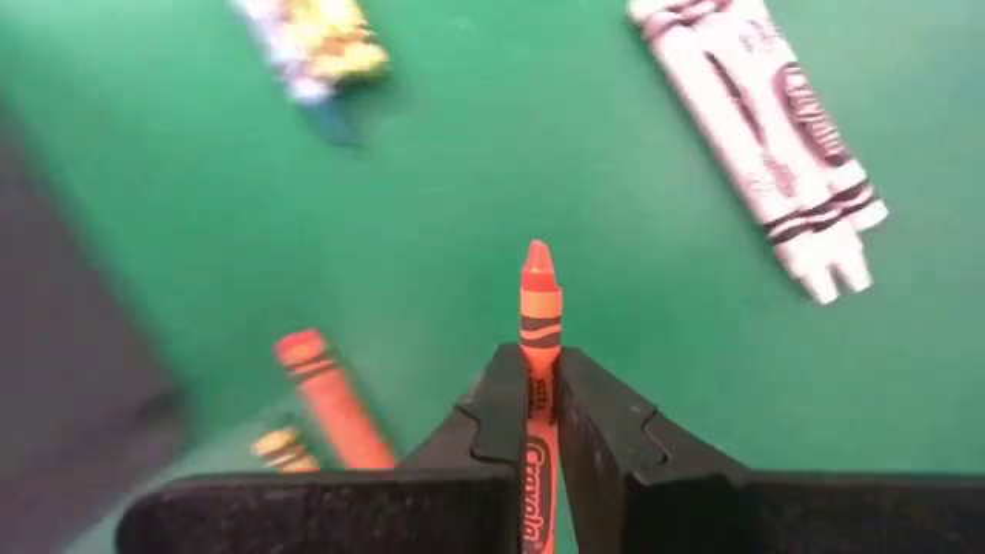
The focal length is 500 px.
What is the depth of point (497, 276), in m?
0.146
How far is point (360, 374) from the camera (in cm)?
15.6
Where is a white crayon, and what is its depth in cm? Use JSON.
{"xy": [702, 93], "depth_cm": 12.8}
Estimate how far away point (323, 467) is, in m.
0.162
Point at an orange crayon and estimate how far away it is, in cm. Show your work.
Location: (316, 371)
Edges: (315, 415), (354, 392)
Size in pixels = sqrt((354 - 315)**2 + (415 - 392)**2) = 45 px
Physical size ~ 1.5 cm
Depth = focal length * physical size / size in pixels = 500 * 1.5 / 45 = 16.7 cm
